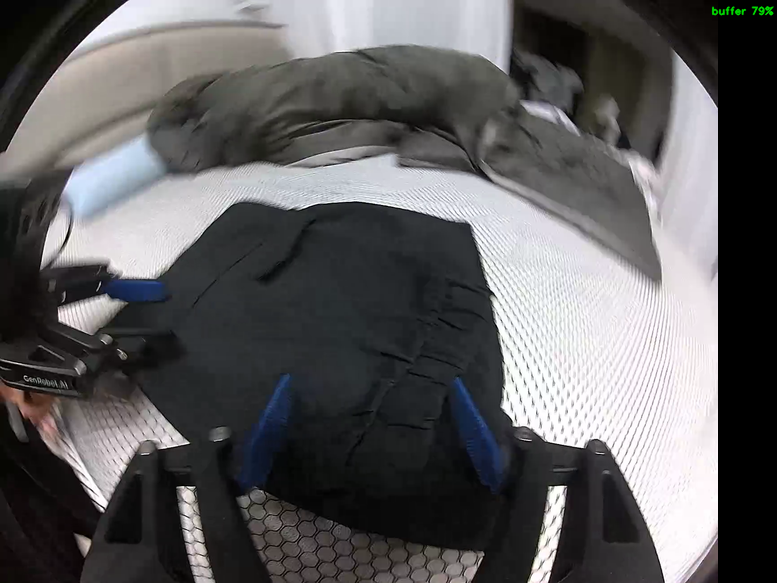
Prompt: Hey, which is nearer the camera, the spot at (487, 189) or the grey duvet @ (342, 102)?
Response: The spot at (487, 189)

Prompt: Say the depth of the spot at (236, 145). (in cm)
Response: Approximately 60.3 cm

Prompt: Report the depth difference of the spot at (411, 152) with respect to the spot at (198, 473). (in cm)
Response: Approximately 50.2 cm

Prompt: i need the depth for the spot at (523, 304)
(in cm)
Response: Approximately 24.8 cm

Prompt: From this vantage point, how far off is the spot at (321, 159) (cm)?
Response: Approximately 60.1 cm

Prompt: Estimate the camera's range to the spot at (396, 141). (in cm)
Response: Approximately 61.9 cm

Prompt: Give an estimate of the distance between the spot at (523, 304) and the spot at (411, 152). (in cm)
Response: Approximately 47.0 cm

